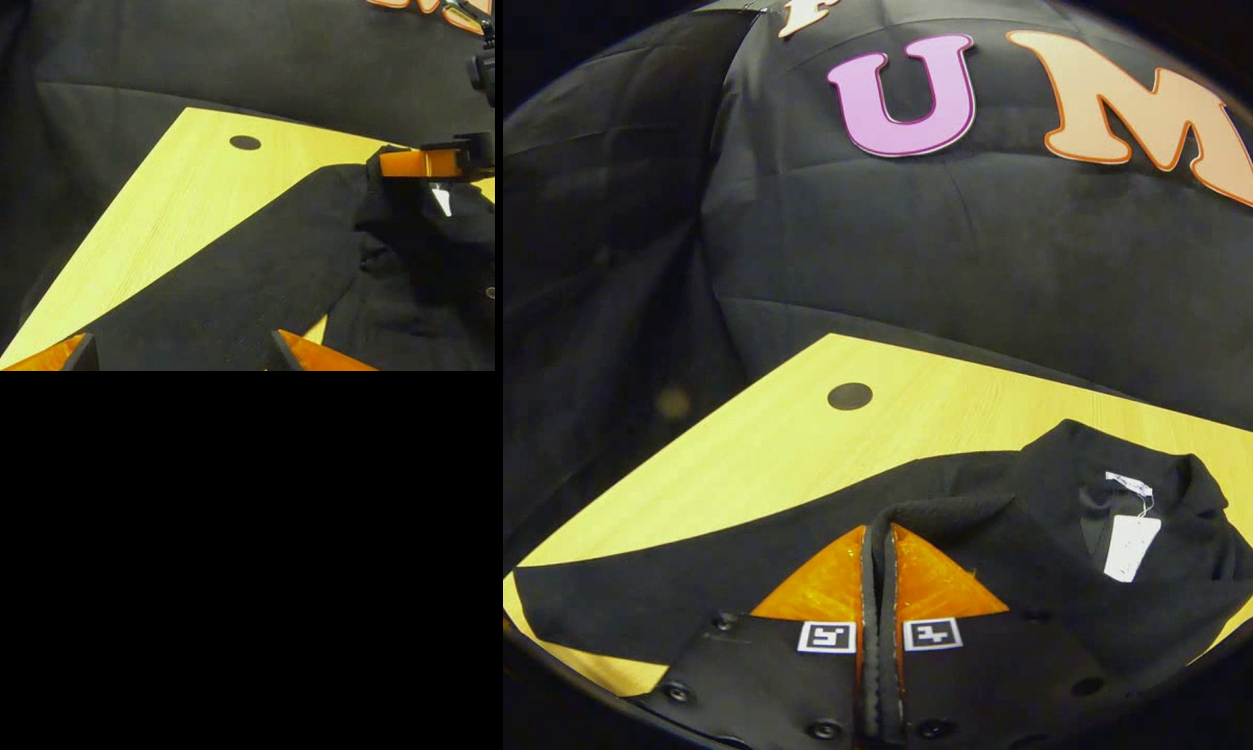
Which one is closer to the lens, pixel (121, 11) or pixel (205, 185), in this image?
=> pixel (205, 185)
Which one is closer to the lens, pixel (95, 322) or the yellow wooden table at (167, 213), in this image?
=> pixel (95, 322)
Which one is closer to the lens, pixel (360, 139) or pixel (267, 323), in this image?
=> pixel (267, 323)
Along the viewing direction, how far away is pixel (26, 262) in inches? Roughly is fine. Number only.
=> 27
Estimate how far from the lens pixel (443, 47) is. Use inches. Roughly is fine. Number only.
=> 24
